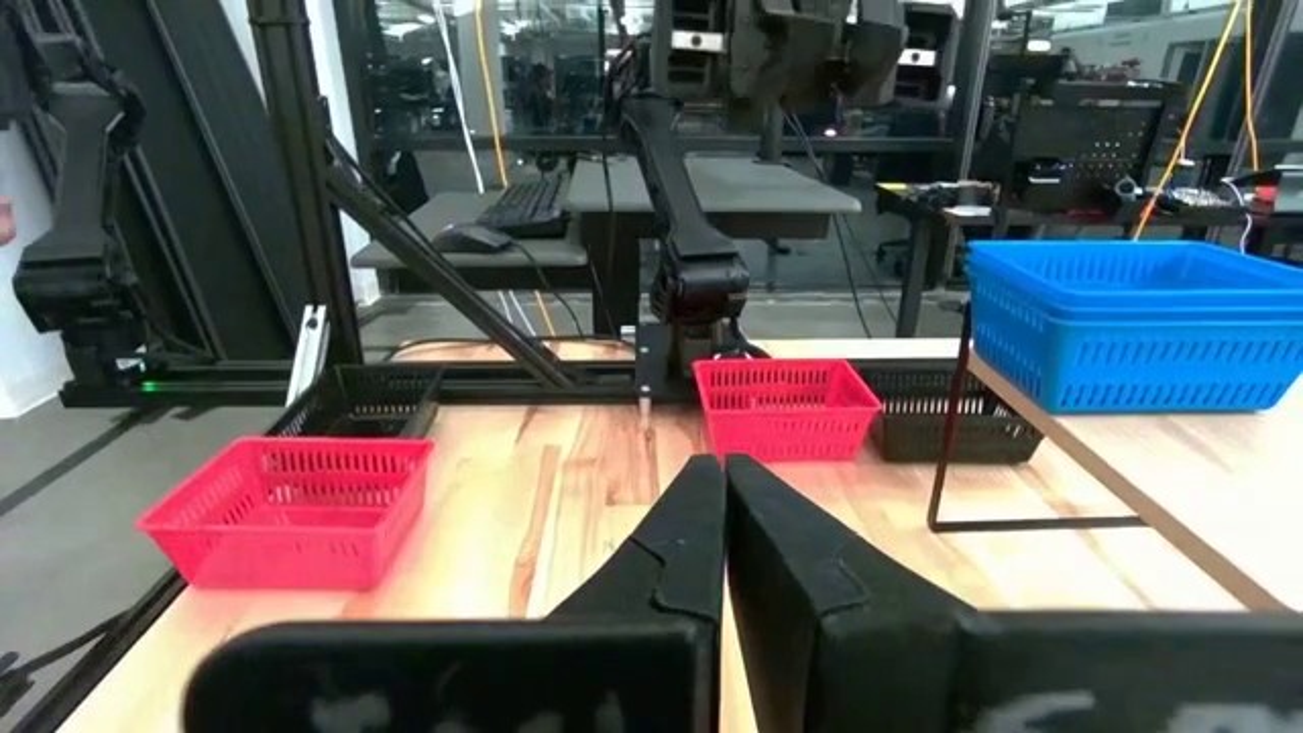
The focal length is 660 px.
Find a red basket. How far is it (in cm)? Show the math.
Location: (770, 387)
Edges: (705, 410), (878, 410)
Apparent size = 878 − 705 = 173 px
Physical size ≈ 17.1 cm
Distance = focal length × physical size / apparent size = 660 × 17.1 / 173 = 65.2 cm
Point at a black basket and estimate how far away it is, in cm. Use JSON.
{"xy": [998, 438], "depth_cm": 59.1}
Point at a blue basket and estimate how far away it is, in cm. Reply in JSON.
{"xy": [1128, 326], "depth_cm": 34.3}
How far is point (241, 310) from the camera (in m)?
2.643
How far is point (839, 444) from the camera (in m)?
0.595
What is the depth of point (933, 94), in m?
0.388
